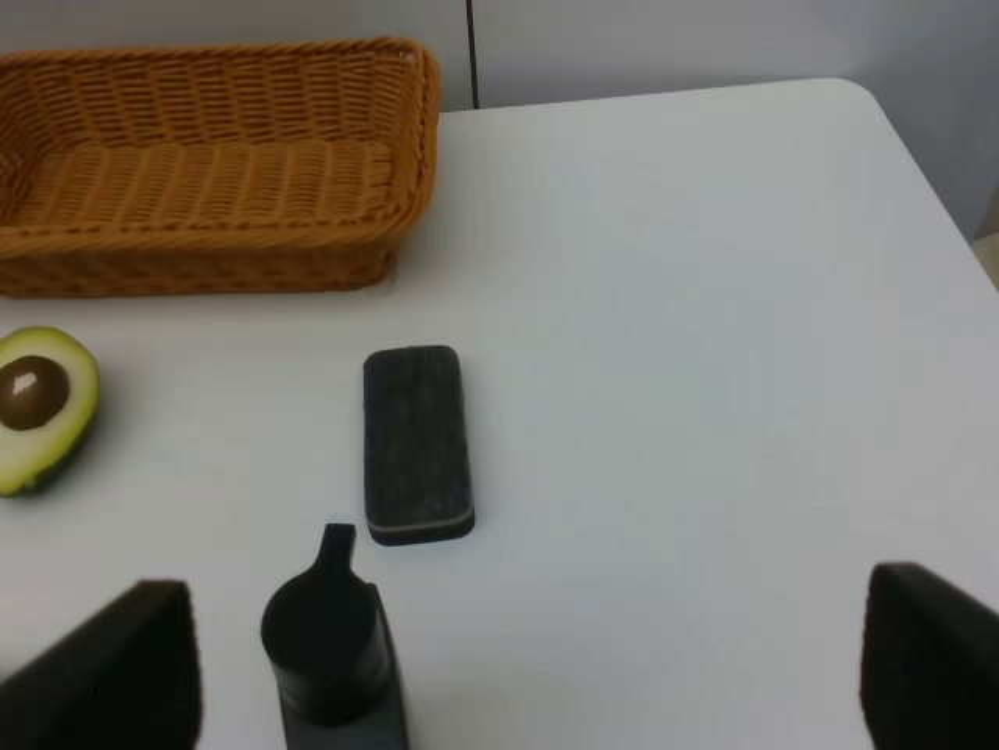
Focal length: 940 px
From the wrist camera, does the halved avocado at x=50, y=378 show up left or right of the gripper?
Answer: left
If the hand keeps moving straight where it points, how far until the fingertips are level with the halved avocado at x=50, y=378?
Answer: around 313 mm
